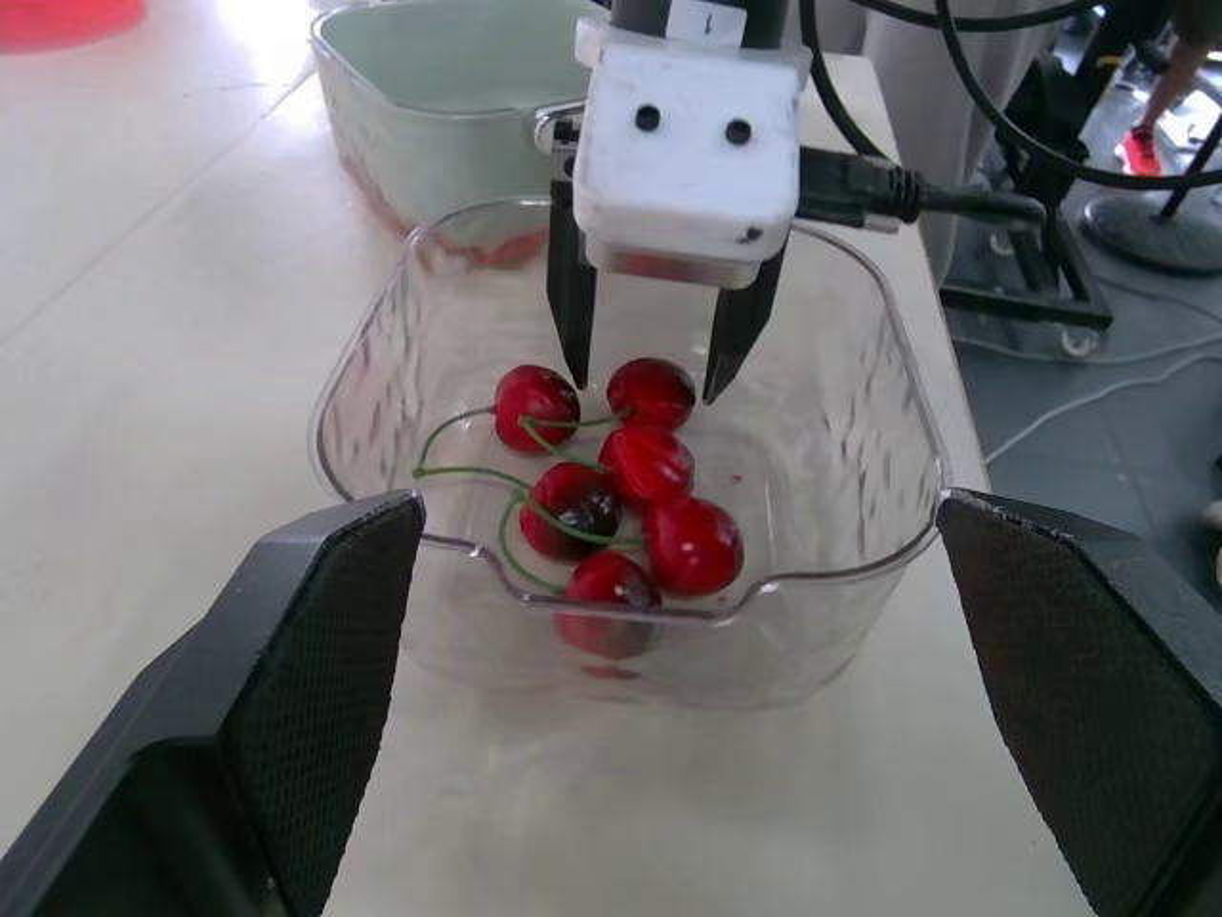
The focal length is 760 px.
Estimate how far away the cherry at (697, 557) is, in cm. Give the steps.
Real size ≈ 2.9 cm
Edges: (682, 497), (706, 594)
Size in the image = √((706 - 682)² + (594 - 497)²) = 100 px
Depth = focal length · real size / size in the image = 760 · 2.9 / 100 = 22.0 cm
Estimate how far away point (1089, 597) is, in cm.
7.0
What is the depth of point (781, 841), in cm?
18.4
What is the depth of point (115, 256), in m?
0.343
